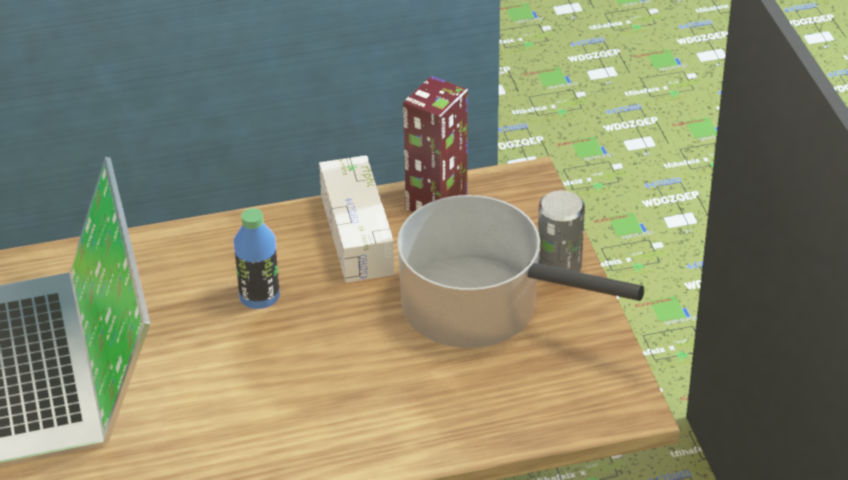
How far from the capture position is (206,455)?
263.7 centimetres

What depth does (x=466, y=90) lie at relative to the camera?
2890 mm

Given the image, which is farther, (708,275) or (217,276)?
(708,275)

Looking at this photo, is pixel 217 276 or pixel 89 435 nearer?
pixel 89 435

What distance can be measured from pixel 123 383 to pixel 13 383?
22.1 cm

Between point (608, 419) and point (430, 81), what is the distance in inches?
22.85

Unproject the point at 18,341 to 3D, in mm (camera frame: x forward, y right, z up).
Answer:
(2785, -571, -143)

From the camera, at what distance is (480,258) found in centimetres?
291.6

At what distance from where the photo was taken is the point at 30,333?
279.8 cm

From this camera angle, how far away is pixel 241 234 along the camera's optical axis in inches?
109.39

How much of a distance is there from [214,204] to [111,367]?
0.818m

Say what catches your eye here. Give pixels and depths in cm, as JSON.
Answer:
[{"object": "box", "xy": [435, 143], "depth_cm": 288.3}, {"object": "laptop", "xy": [72, 340], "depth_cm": 278.7}]

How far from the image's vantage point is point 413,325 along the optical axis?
9.220 feet

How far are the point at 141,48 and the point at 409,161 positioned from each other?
52.9 cm

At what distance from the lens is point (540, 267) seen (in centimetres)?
273.2

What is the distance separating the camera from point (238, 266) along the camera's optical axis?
2809 millimetres

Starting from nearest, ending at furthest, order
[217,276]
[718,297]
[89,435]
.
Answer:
1. [89,435]
2. [217,276]
3. [718,297]

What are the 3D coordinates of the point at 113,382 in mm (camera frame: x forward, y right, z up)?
(2626, -412, -189)
